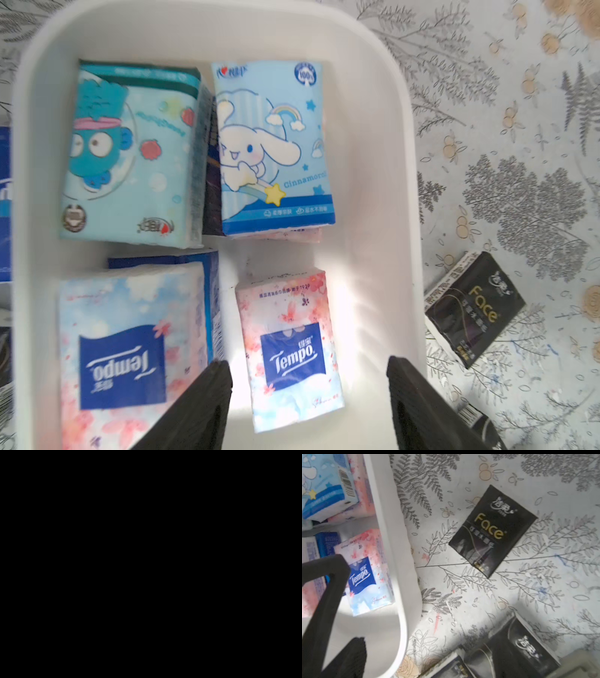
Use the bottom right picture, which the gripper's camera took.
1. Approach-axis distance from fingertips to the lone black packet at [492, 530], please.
3.4 inches more.
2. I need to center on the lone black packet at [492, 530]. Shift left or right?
Hmm, right.
